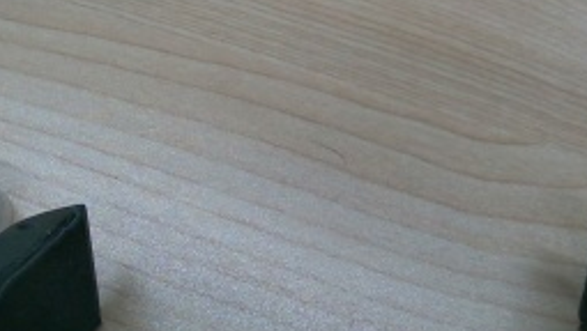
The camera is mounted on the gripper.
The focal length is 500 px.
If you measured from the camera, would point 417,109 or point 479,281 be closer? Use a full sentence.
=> Between point 417,109 and point 479,281, the lens is nearest to point 479,281.
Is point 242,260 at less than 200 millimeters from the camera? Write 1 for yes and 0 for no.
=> 1
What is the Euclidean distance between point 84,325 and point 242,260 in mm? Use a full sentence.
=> A string stretched from point 84,325 to point 242,260 would measure 31 millimeters.
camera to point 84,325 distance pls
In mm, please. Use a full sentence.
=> Looking through the camera, point 84,325 is about 80 millimeters away.
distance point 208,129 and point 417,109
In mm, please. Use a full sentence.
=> The vector from point 208,129 to point 417,109 has a length of 48 millimeters.
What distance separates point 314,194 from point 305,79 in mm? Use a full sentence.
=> The actual distance between point 314,194 and point 305,79 is close to 31 millimeters.
